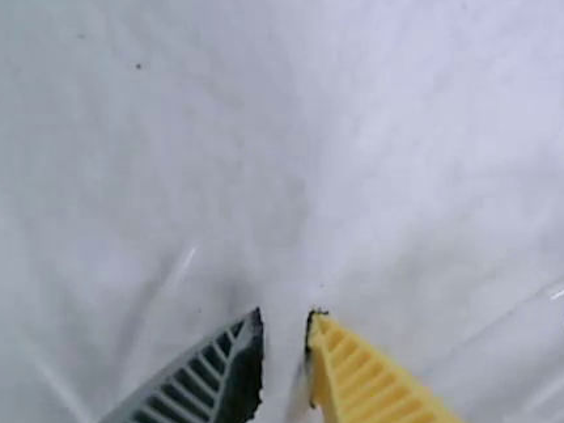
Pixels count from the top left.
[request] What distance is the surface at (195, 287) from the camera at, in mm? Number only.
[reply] 132
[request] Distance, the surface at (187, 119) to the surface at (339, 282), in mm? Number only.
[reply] 49
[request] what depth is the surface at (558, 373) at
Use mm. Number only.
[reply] 139
